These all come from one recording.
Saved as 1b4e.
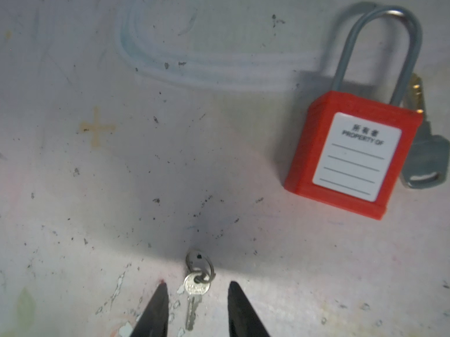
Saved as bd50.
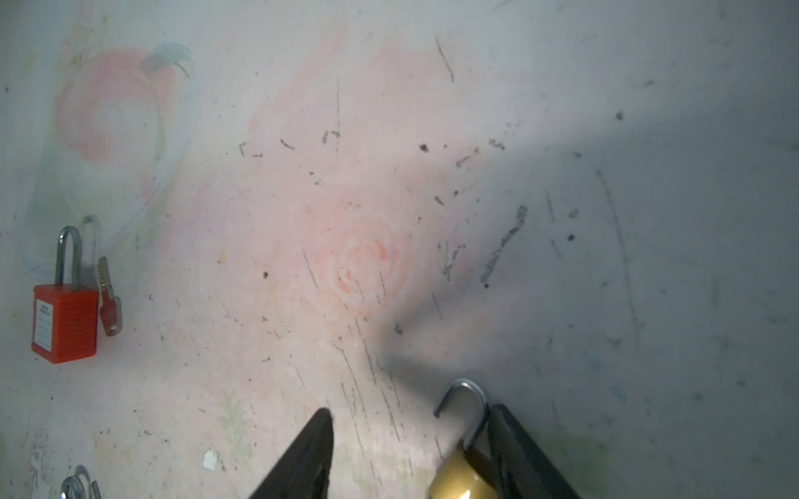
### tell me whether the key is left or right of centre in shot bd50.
Left

